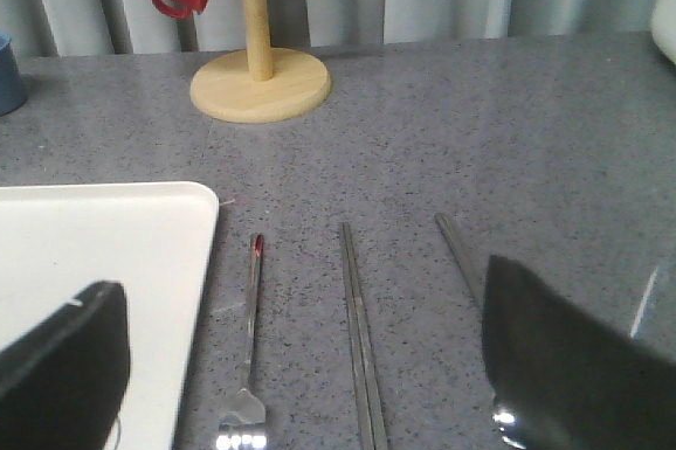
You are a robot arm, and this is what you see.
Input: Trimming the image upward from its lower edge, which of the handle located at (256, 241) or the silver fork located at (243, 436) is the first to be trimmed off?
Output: the silver fork
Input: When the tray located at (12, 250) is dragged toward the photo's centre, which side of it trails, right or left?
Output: left
